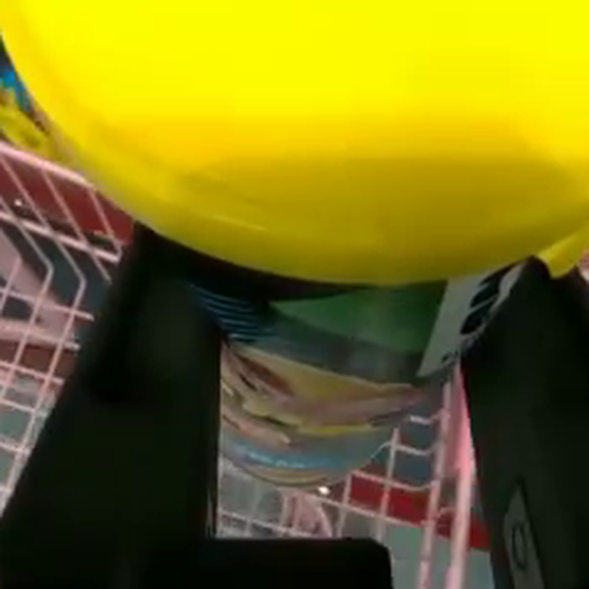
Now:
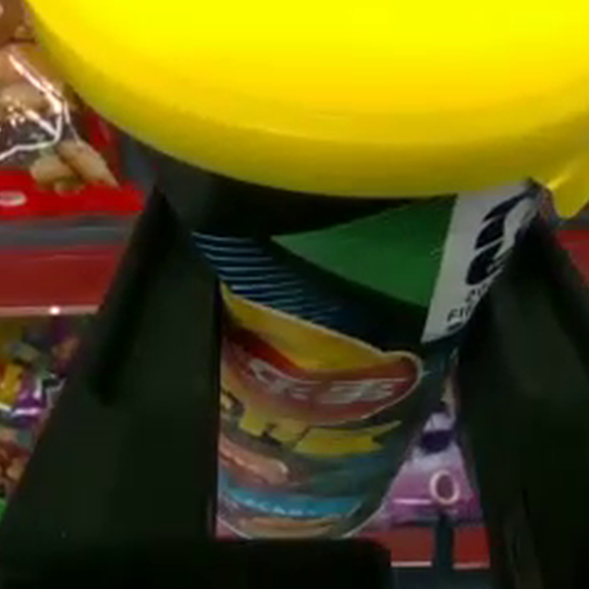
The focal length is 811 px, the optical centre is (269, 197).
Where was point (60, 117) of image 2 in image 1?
out of view
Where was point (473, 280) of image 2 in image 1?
on the gripper
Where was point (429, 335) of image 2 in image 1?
on the gripper
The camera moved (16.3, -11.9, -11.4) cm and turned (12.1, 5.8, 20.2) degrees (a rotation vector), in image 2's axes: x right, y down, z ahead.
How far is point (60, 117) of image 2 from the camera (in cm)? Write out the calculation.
Same point in image 1: out of view, so can't triangulate
Depth ≈ 43.9 cm
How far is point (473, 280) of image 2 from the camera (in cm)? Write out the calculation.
Same point in image 1: it moves with the camera, so can't triangulate
Depth ≈ 8.1 cm
